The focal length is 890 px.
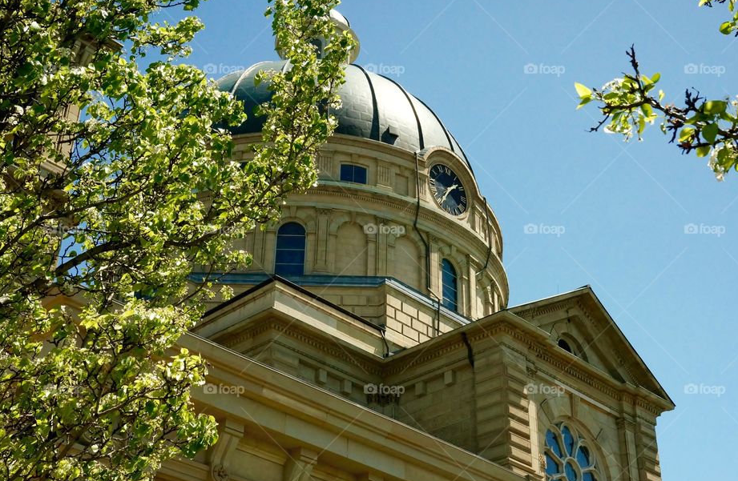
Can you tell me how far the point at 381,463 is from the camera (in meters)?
17.2

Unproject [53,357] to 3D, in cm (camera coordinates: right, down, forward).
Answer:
(-340, 126, 965)

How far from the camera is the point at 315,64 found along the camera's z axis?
12603mm

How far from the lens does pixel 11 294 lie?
9841 mm

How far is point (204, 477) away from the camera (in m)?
14.7

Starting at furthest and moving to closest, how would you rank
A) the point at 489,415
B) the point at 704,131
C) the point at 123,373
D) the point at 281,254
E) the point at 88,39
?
the point at 281,254 > the point at 489,415 > the point at 88,39 > the point at 123,373 > the point at 704,131

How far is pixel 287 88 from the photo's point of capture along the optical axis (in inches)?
494

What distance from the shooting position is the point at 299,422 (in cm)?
1612

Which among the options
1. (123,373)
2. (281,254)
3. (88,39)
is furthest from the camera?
(281,254)

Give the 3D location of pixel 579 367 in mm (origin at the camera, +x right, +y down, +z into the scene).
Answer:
(6295, 3806, 26734)

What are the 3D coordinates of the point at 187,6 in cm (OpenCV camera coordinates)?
(-230, -298, 1135)

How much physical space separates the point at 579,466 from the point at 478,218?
642 inches

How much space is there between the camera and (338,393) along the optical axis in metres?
26.8

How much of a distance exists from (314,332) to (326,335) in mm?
430

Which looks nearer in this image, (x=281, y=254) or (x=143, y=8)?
(x=143, y=8)

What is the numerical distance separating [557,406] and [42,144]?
1884cm

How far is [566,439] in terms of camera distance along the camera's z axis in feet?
84.3

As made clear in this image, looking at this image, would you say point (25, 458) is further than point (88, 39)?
No

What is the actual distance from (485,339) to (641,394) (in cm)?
689

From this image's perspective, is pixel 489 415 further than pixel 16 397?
Yes

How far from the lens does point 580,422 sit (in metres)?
26.2

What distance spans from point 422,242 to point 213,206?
988 inches

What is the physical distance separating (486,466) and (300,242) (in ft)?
55.9
